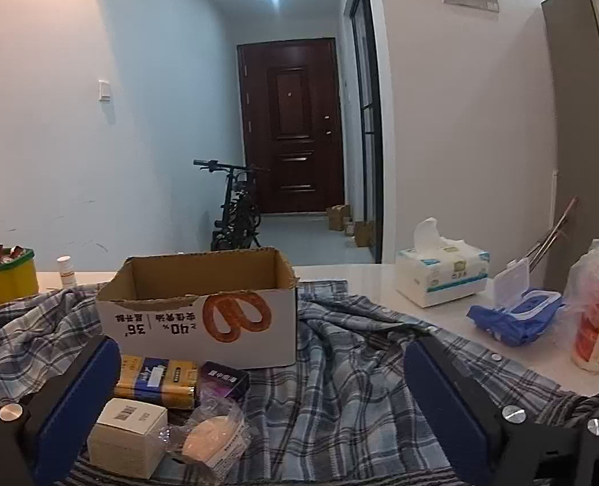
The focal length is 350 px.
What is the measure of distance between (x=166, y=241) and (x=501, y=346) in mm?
1885

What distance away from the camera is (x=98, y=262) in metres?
1.263

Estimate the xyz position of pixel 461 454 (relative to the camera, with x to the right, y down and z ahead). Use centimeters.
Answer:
(4.0, 5.0, 6.6)

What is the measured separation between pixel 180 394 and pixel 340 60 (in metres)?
4.066

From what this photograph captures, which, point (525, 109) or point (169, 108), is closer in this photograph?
point (525, 109)

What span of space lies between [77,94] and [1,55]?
42.6 cm

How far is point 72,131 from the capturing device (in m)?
1.064

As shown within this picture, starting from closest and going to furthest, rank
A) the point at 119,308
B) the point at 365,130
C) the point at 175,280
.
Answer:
the point at 119,308 → the point at 175,280 → the point at 365,130

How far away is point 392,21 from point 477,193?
0.897 meters

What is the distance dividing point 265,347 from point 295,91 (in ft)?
13.221

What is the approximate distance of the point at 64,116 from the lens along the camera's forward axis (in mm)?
1005

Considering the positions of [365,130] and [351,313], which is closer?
[351,313]

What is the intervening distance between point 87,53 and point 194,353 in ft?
4.550

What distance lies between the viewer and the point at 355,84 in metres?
3.063

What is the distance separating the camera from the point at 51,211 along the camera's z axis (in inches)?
38.43

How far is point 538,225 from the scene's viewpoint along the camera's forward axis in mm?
1558

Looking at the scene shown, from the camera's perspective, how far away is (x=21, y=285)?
479 mm

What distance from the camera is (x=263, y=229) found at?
12.230 feet

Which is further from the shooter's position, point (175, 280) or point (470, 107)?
point (470, 107)

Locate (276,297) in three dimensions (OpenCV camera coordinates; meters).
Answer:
(-0.022, 0.053, 0.336)

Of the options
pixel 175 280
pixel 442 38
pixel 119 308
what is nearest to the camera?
pixel 119 308

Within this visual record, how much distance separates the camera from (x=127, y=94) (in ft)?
4.775

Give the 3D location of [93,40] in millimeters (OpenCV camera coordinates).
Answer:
(-846, -867, 1109)
